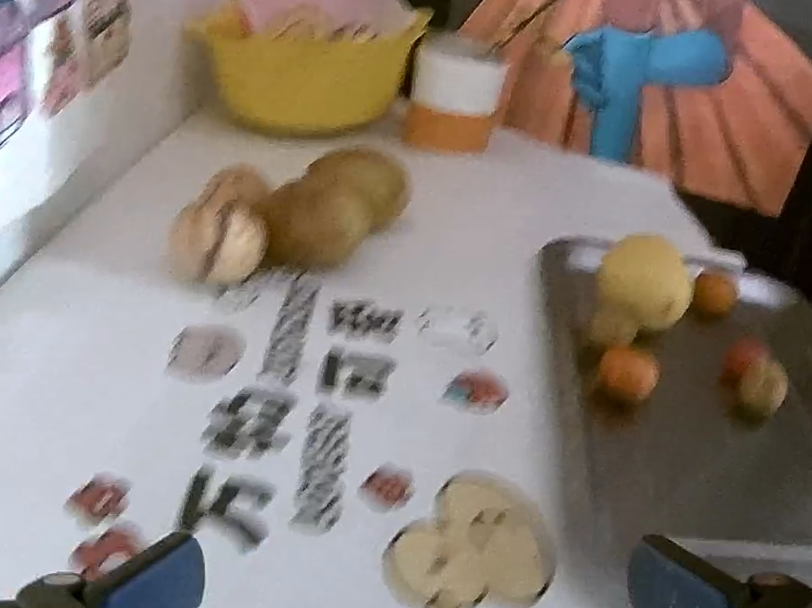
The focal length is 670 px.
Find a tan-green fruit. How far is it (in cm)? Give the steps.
Location: (373, 171)
Edges: (331, 152), (405, 209)
Span in the image = √((405 − 331)² + (209 − 152)²) = 93 px
True span ≈ 6.0 cm
Distance from the camera = focal length × true span ÷ span in the image = 670 × 6.0 ÷ 93 = 43.2 cm
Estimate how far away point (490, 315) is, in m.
0.37
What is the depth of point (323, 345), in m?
0.32
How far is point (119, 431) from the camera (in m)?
0.25
